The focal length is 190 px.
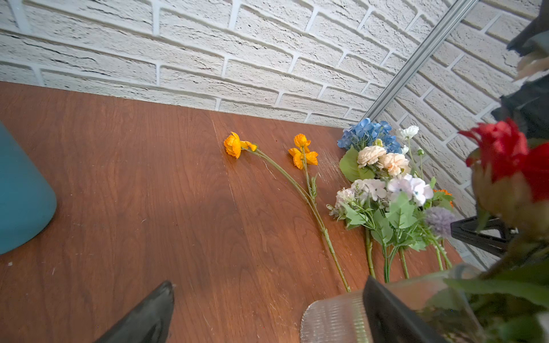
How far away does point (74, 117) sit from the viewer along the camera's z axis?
325 millimetres

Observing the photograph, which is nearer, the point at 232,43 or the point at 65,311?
the point at 65,311

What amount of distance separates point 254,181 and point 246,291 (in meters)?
0.191

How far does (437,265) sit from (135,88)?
78.0 cm

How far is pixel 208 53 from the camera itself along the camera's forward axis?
1.347 ft

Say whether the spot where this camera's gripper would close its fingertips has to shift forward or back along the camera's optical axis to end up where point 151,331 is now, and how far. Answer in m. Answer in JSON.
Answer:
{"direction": "back", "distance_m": 0.020}

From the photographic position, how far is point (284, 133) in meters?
0.542

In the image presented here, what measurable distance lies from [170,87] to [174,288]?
0.387 meters

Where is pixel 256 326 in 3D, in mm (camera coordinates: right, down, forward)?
(-18, 178, 245)

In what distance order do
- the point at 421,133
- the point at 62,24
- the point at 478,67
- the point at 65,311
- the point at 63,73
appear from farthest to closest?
the point at 421,133 → the point at 478,67 → the point at 63,73 → the point at 62,24 → the point at 65,311

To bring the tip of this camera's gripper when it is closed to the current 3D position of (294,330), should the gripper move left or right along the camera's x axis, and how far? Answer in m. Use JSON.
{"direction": "right", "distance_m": 0.032}

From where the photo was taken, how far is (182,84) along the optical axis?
0.438 metres

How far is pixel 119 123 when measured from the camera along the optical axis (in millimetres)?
354

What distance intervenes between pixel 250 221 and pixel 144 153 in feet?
0.704

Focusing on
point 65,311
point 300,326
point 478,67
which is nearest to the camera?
point 65,311

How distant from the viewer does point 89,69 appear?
1.182 ft

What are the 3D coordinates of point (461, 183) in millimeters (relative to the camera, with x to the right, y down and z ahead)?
(548, 15, 551)

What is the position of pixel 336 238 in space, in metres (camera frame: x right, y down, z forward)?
(0.134, 0.115, 0.386)

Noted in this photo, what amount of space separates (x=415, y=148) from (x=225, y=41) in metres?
0.651

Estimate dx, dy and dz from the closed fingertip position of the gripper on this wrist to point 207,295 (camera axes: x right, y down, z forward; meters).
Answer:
(-0.080, 0.090, 0.149)

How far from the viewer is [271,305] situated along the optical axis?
0.267m

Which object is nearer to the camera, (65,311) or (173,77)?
(65,311)

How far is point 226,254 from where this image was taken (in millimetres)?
285

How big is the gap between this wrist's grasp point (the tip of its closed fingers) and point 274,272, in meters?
0.220

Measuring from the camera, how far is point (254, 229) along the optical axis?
32.9 centimetres

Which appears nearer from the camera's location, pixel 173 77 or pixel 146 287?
pixel 146 287

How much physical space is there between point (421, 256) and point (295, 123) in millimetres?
454
